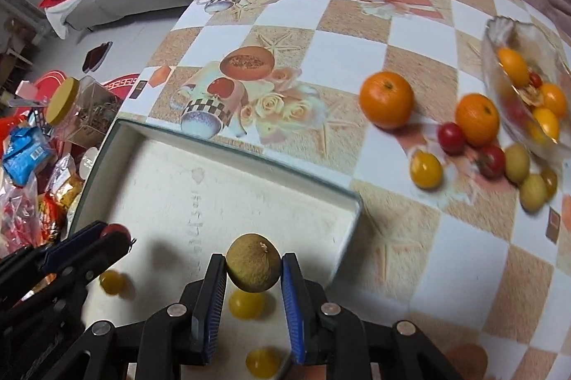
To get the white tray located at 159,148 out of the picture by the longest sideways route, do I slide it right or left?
right
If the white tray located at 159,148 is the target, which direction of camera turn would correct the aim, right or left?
left
